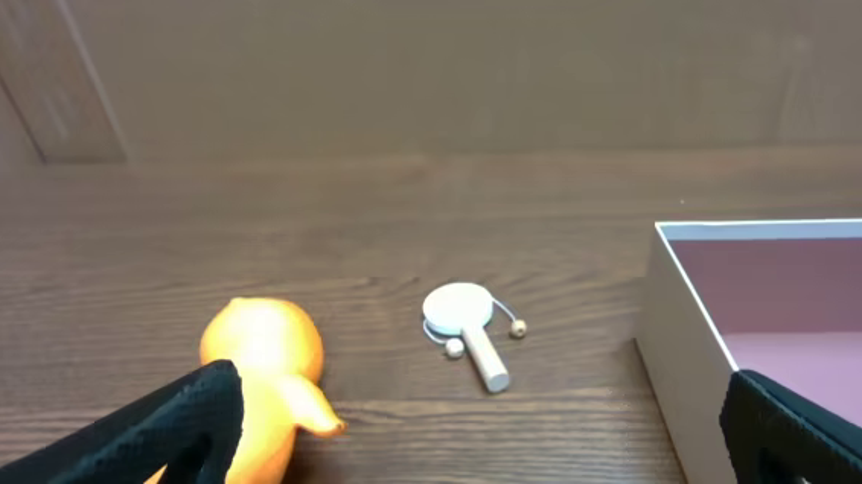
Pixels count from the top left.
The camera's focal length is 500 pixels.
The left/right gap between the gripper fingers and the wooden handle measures 0.003 m right.
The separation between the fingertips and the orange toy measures 0.209 m.
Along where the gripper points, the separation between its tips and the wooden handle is 0.153 m.
